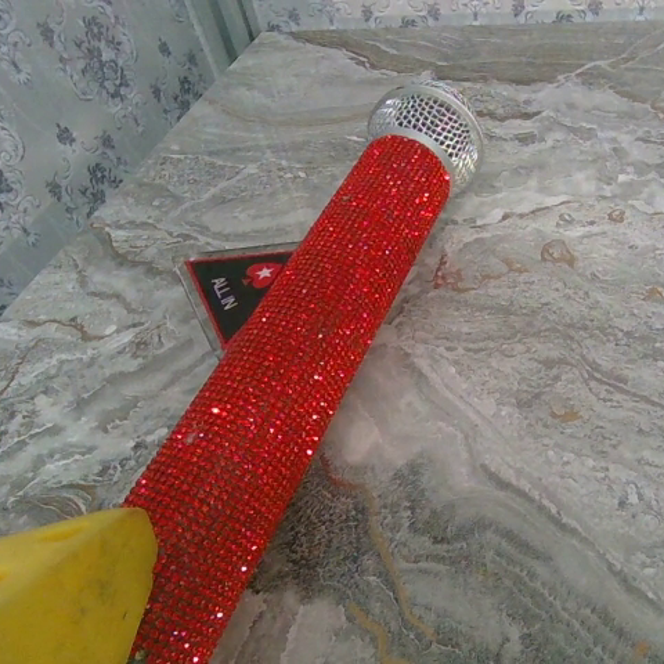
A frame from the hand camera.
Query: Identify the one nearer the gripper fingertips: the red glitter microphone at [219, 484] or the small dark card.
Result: The red glitter microphone
